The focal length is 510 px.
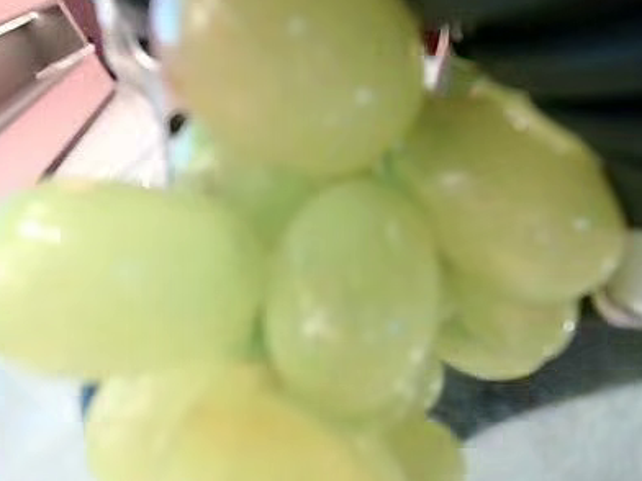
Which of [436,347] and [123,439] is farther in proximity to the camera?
[436,347]

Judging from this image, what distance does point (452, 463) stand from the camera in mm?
98

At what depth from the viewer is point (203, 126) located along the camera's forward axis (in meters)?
0.069

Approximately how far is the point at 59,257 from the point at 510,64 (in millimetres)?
56

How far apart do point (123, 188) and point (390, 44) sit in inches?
1.50

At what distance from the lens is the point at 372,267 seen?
0.066 m

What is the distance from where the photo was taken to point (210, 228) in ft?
0.218

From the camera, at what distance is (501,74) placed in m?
0.064

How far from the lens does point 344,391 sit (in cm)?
6.6

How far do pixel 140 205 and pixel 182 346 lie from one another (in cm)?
1.9

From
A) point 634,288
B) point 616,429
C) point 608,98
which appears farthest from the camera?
point 616,429

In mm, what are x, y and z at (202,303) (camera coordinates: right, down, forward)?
(-15, 8, 65)

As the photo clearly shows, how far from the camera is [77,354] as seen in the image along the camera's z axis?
6.1cm

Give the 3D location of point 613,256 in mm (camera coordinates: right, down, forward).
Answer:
(42, 2, 73)

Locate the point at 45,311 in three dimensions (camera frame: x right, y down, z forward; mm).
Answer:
(-30, 8, 57)

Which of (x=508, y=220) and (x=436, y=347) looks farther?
(x=436, y=347)

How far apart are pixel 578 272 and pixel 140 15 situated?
0.071m

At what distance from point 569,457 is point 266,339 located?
0.105 meters

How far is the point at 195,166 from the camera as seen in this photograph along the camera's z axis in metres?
0.073

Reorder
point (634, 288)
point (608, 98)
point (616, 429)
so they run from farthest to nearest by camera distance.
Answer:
point (616, 429) → point (634, 288) → point (608, 98)

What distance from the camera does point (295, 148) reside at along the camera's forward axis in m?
0.064

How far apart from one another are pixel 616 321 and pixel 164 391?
77 mm

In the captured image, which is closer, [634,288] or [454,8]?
[454,8]
